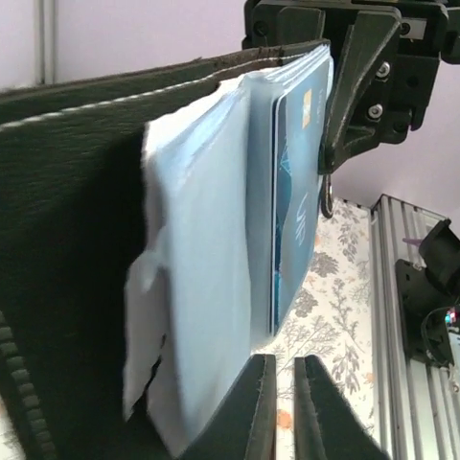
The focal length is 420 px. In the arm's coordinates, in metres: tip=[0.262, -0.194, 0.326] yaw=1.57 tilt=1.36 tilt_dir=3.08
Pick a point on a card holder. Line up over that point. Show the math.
Card holder: at (21, 157)
Going straight down, the gripper lands: below the image
Error right in the image ~ -0.049 m
Error up in the image ~ -0.010 m, after correcting for the viewing angle (in raw pixels, the point is above the landing spot)
Image right, in the arm's axes = (cos(yaw), sin(yaw)) = (cos(1.57), sin(1.57)) = (0.001, 1.000)
Image up, in the arm's axes = (-sin(yaw), cos(yaw)) = (-1.000, 0.001)
Move = error right * image right + error up * image up = -0.049 * (0.001, 1.000) + (-0.010) * (-1.000, 0.001) = (0.010, -0.049) m
New position = tip + move = (0.262, -0.194) + (0.010, -0.049) = (0.272, -0.243) m
Distance to move = sqrt(0.010**2 + (-0.049)**2) = 0.050 m
Lined up before moving (within 0.02 m)? 0.050 >= 0.02, so no
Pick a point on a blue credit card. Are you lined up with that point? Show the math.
Blue credit card: at (301, 104)
Going straight down, the gripper lands: below the image
Error right in the image ~ -0.008 m
Error up in the image ~ 0.062 m
Image right, in the arm's axes = (cos(yaw), sin(yaw)) = (cos(1.57), sin(1.57)) = (0.001, 1.000)
Image up, in the arm's axes = (-sin(yaw), cos(yaw)) = (-1.000, 0.001)
Move = error right * image right + error up * image up = -0.008 * (0.001, 1.000) + 0.062 * (-1.000, 0.001) = (-0.062, -0.008) m
New position = tip + move = (0.262, -0.194) + (-0.062, -0.008) = (0.200, -0.202) m
Distance to move = sqrt((-0.062)**2 + (-0.008)**2) = 0.063 m
Lined up (within 0.02 m)? 0.063 >= 0.02, so no
